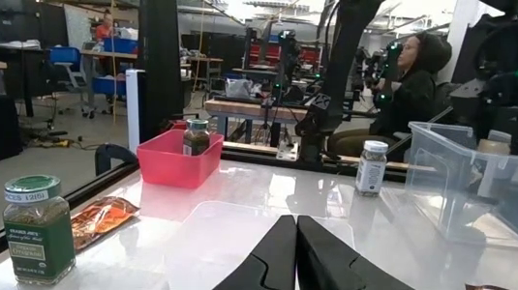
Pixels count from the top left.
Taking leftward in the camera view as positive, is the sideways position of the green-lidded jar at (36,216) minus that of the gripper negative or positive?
Positive.
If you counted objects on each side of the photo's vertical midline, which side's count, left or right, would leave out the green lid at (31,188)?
Right.
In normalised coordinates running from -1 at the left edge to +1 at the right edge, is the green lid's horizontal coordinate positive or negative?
Negative.
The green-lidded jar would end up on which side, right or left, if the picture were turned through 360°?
Left.
